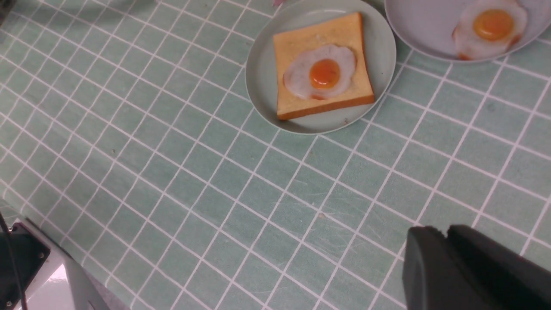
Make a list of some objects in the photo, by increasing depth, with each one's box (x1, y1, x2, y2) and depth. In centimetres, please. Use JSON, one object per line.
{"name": "fried egg", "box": [452, 0, 528, 60], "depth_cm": 43.7}
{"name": "fried egg", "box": [283, 44, 356, 100], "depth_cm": 46.2}
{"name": "round plate", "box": [385, 0, 551, 62], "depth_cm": 46.6}
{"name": "round plate", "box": [245, 0, 396, 134], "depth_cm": 47.3}
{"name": "bread slice", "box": [273, 12, 375, 120], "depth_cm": 47.7}

